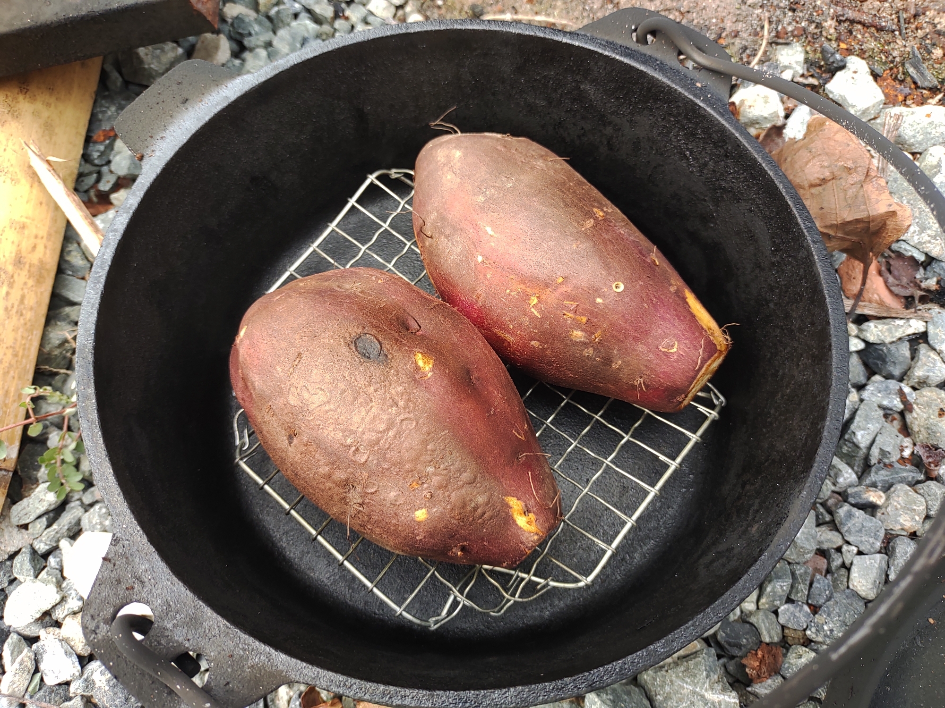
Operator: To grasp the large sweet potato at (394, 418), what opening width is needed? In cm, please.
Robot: 8.6 cm.
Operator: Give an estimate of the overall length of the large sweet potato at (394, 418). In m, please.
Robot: 0.135 m.
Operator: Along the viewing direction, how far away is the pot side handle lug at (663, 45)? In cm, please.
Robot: 31.0 cm.
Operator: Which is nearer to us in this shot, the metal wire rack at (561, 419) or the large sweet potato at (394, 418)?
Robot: The large sweet potato.
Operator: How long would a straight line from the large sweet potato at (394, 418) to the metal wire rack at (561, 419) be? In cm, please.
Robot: 10.1 cm.
